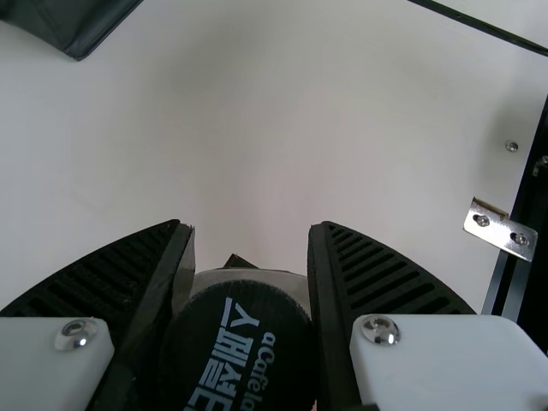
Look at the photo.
Straight-line distance, the point at (81, 150) to the coffee bottle seen at (241, 347): 31 cm.
Between the point at (411, 165) and the point at (437, 333), the one that comes first in depth is the point at (437, 333).
Of the coffee bottle seen at (241, 347) and the point at (423, 98), the one nearer the lens is the coffee bottle seen at (241, 347).
Weighing the point at (360, 367) against the point at (417, 193) for camera distance, the nearer is the point at (360, 367).
The distance separating the point at (78, 178) and the point at (411, 165) is roughly 33 cm.
